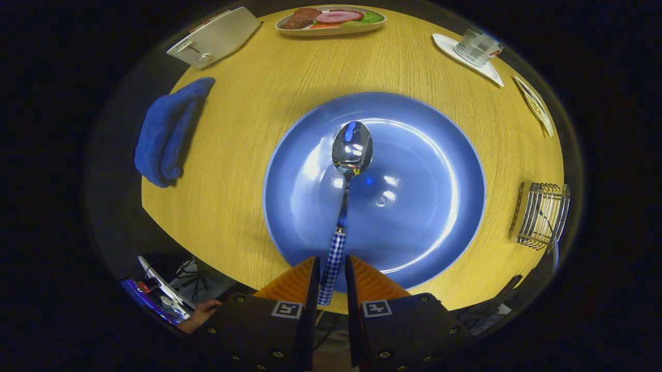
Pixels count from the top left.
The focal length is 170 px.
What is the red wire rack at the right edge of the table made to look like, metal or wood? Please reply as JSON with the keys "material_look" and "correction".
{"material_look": "metal", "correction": "The wire rack is not red; it is a silvery metal color."}
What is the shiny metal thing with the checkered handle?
It is a spoon.
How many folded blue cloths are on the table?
Just one.
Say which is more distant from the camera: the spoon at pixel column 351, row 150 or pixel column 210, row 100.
Pixel column 210, row 100.
